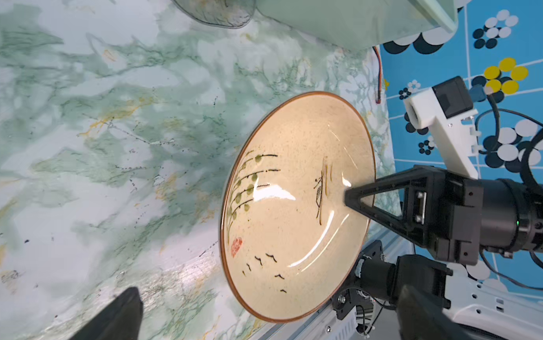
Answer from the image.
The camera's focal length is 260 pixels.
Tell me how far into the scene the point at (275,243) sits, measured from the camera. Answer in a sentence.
Relative to the camera, the point at (275,243) sits at a depth of 24.1 cm.
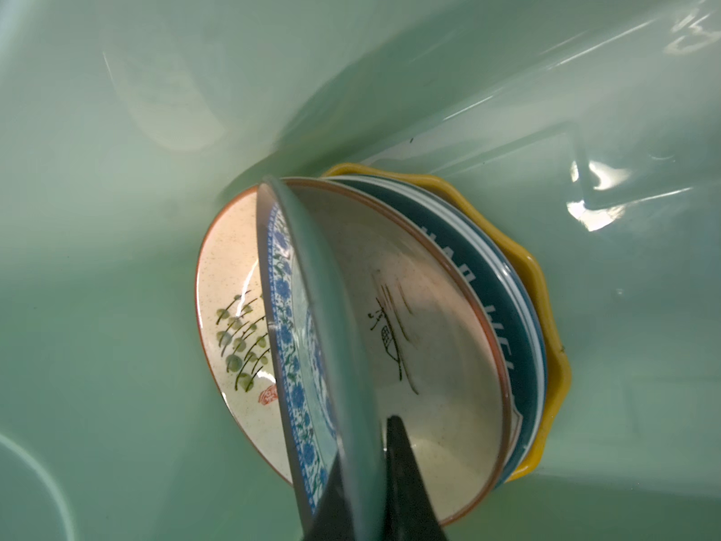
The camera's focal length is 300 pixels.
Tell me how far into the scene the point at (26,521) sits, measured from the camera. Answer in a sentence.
Relative to the camera, the point at (26,521) sits at a depth of 12.6 cm.
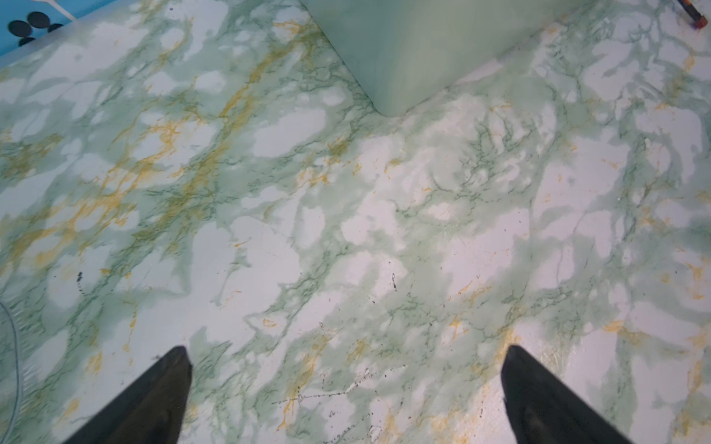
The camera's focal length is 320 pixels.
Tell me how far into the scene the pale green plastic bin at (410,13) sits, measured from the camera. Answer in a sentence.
Relative to the camera, the pale green plastic bin at (410,13) sits at a depth of 19.3 cm.
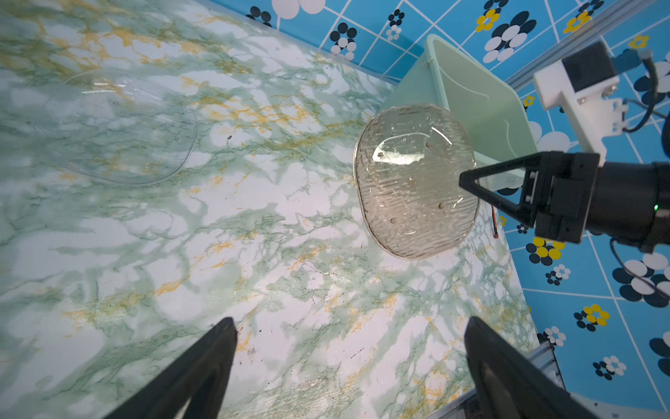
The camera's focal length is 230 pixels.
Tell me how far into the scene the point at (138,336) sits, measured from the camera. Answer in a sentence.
Relative to the camera, the point at (138,336) sits at a depth of 25.8 cm.
